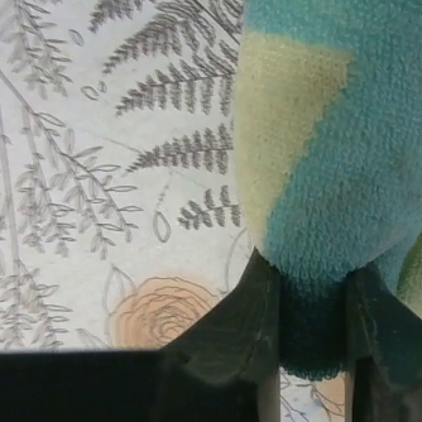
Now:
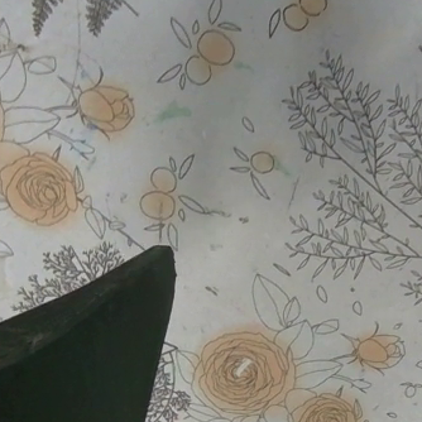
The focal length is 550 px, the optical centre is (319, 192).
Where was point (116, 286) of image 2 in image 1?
on the gripper
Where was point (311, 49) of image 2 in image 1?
out of view
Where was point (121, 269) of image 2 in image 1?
on the gripper
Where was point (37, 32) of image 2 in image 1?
hidden
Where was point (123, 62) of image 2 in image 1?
hidden
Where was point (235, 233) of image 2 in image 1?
out of view
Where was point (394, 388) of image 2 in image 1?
out of view
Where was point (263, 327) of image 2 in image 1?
out of view
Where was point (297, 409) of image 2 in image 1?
out of view
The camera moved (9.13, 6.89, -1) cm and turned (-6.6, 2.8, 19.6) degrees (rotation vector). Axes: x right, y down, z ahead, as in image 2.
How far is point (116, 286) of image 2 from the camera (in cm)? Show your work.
Same point in image 1: it moves with the camera, so can't triangulate
Depth by eye ≈ 11.0 cm
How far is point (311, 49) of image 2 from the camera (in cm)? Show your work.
Same point in image 1: out of view, so can't triangulate
Depth by eye ≈ 19.1 cm
